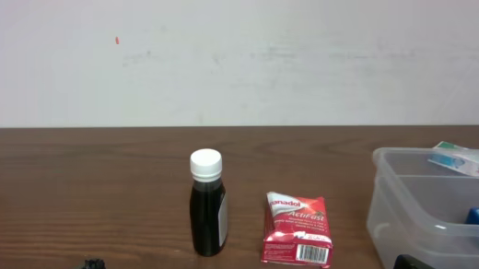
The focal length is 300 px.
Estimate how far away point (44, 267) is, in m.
0.31
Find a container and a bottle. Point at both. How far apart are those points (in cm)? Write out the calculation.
Container: at (426, 194), depth ≈ 31.8 cm
Bottle: at (208, 215), depth ≈ 29.2 cm
Offset in the image plane ≈ 23.0 cm
Depth offset = 31.8 - 29.2 = 2.6 cm
Straight-line distance = sqrt(offset in the image plane^2 + depth offset^2) = sqrt(23.0^2 + 2.6^2) = 23.1 cm
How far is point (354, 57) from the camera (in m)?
0.55
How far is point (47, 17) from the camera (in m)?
0.50
